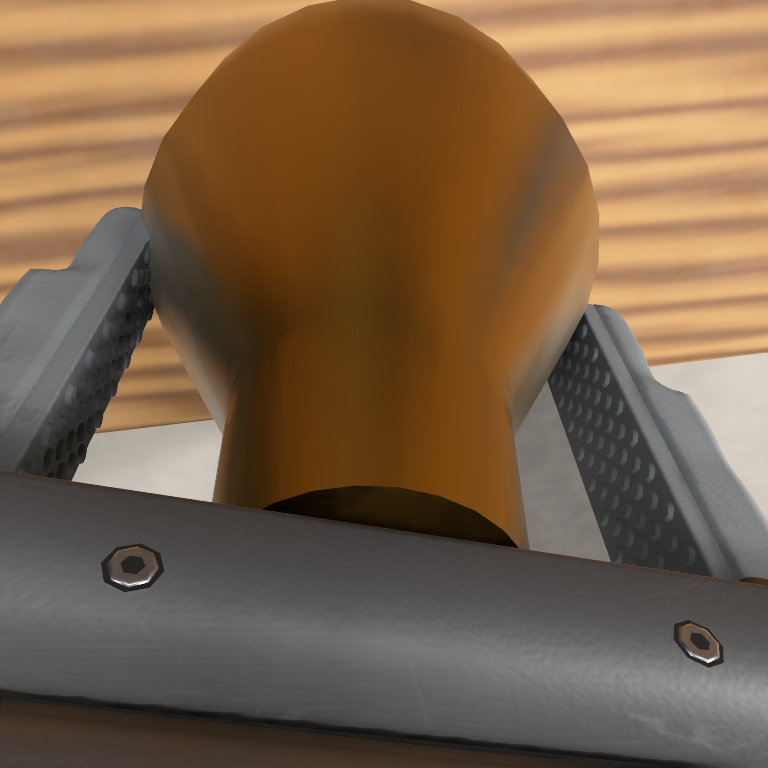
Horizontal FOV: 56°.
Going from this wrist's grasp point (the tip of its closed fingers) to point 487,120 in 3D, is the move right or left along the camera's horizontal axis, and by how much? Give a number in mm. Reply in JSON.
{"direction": "right", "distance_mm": 19}

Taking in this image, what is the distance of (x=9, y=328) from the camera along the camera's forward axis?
99 mm

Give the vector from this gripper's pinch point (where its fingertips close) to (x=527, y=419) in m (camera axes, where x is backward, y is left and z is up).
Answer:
(-1.570, -0.347, -0.103)

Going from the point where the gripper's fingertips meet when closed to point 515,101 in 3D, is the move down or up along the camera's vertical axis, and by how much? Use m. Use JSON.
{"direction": "up", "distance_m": 0.029}

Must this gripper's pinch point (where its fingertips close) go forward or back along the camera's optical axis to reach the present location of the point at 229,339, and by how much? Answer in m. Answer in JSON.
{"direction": "back", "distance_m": 0.053}

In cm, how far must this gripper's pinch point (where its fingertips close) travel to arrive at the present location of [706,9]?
42.2

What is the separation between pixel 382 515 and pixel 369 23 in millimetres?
86

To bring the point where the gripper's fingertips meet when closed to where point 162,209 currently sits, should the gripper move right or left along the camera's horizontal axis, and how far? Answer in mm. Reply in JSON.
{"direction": "left", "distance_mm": 35}

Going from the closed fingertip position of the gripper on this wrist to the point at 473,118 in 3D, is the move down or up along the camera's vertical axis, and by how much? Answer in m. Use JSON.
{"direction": "up", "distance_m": 0.023}

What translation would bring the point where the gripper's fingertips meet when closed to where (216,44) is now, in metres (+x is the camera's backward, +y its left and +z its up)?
(-0.305, 0.103, 0.198)

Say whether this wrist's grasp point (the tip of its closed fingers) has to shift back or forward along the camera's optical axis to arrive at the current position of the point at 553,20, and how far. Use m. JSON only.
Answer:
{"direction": "forward", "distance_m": 0.301}

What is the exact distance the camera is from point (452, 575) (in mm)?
65

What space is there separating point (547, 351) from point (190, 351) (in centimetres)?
5.7

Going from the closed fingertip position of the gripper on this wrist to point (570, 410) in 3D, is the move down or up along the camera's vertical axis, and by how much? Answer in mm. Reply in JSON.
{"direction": "down", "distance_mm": 23}

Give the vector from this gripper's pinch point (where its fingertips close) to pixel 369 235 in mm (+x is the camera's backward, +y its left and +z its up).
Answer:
(56, -1, 2)

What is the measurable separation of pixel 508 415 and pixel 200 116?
0.237 feet

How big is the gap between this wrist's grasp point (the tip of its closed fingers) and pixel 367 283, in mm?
60

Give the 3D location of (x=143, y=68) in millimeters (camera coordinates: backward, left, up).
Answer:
(-464, 155, 204)

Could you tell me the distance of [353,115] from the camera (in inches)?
4.19

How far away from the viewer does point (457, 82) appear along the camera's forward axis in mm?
113
